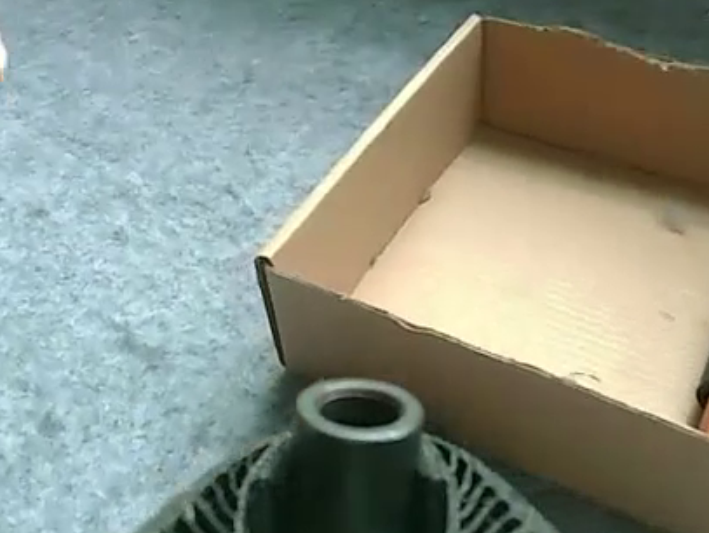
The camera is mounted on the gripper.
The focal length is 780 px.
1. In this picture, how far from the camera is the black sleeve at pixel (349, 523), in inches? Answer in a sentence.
The distance between the lens and the black sleeve at pixel (349, 523) is 4.3 inches.
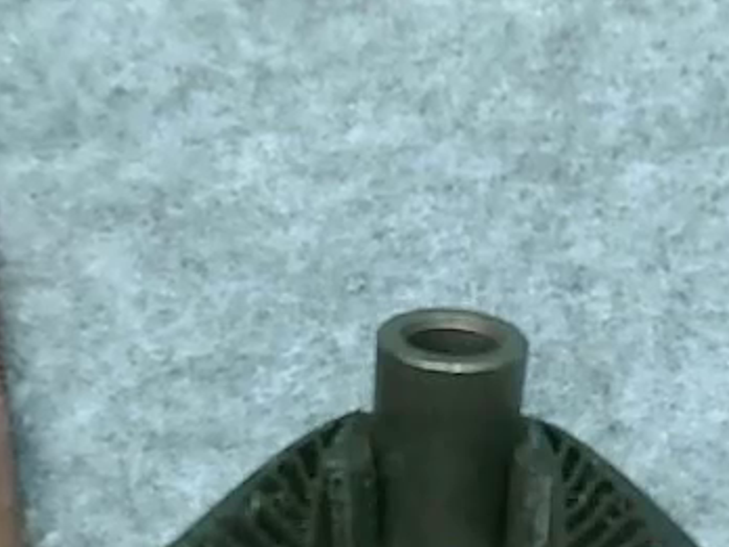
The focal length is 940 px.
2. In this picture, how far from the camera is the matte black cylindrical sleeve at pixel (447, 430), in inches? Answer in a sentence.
The distance between the lens and the matte black cylindrical sleeve at pixel (447, 430) is 4.3 inches.
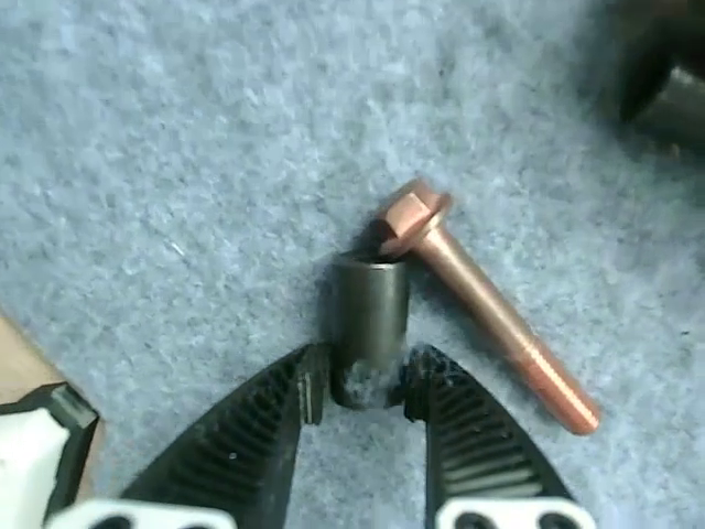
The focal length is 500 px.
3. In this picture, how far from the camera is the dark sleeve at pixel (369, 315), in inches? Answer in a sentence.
The distance between the lens and the dark sleeve at pixel (369, 315) is 4.1 inches.
